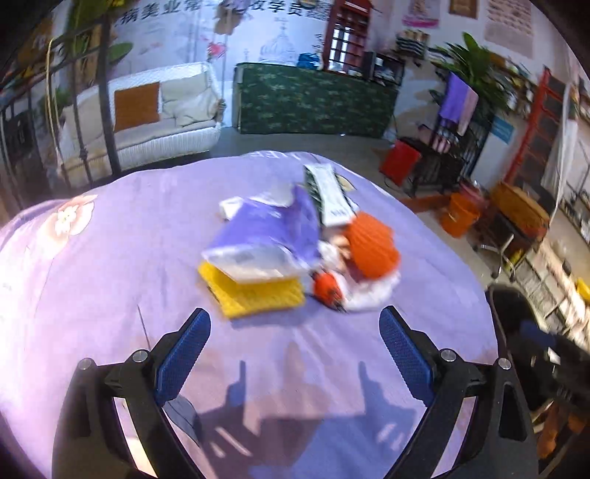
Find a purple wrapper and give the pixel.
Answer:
(269, 228)

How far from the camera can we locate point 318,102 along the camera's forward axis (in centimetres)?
198.4

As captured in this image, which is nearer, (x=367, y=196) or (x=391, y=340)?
(x=391, y=340)

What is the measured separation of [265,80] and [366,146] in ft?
4.091

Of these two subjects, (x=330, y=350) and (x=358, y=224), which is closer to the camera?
(x=330, y=350)

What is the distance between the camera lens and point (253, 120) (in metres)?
1.907

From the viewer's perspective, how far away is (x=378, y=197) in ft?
1.200

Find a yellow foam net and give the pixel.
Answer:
[254,294]

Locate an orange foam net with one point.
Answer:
(372, 244)

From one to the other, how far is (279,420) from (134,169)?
54.60 inches

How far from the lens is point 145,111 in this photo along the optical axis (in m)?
1.121

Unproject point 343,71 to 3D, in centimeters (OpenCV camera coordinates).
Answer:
(56.3, -212.3, 207.8)

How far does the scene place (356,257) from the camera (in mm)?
246

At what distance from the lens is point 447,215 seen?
1495 millimetres

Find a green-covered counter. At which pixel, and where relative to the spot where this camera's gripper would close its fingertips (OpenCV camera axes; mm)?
(313,99), offset (176, -1547, 1815)

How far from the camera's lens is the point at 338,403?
0.494 feet

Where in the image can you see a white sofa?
(166,143)

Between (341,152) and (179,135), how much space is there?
141.0cm

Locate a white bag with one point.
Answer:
(368, 290)

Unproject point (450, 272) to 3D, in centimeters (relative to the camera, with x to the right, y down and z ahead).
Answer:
(21.4, 3.5, 26.2)

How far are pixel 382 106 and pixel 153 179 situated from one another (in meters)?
2.829

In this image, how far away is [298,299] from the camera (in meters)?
0.205

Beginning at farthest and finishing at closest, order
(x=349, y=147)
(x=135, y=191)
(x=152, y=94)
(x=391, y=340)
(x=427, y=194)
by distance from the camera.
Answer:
(x=349, y=147) → (x=427, y=194) → (x=152, y=94) → (x=135, y=191) → (x=391, y=340)
